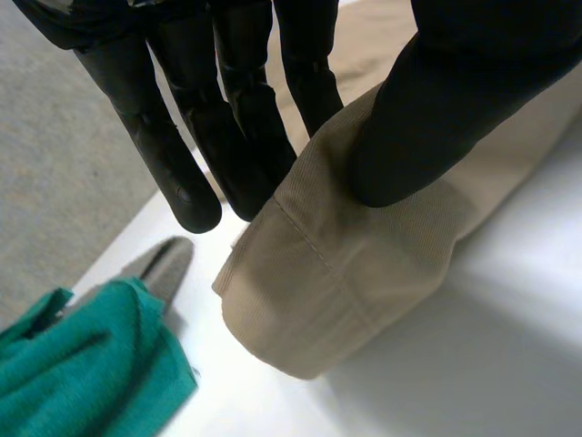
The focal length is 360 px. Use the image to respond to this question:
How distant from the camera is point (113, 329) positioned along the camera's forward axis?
25.9cm

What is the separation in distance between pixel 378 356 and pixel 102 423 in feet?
0.674

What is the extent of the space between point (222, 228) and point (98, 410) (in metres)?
0.185

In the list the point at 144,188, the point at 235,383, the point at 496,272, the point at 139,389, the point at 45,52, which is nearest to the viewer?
the point at 496,272

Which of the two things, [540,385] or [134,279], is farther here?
[134,279]

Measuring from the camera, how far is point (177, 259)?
14.09 inches

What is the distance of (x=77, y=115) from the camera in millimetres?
599

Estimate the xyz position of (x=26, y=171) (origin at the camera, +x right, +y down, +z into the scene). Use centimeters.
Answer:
(-43.6, -8.2, 58.2)

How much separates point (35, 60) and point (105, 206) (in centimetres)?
25.2

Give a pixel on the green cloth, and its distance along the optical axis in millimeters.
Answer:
(82,365), 266 millimeters

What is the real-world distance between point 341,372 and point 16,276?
65.7 centimetres

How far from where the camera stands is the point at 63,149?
600 mm

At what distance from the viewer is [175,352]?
10.70 inches

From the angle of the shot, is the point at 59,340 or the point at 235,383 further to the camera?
the point at 59,340

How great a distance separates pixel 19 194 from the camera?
0.584m

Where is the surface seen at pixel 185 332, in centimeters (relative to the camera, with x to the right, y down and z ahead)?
(-8.5, 8.9, 28.6)

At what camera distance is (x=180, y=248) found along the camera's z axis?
1.220 ft

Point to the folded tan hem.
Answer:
(346, 274)

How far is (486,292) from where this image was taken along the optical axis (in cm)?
16.3
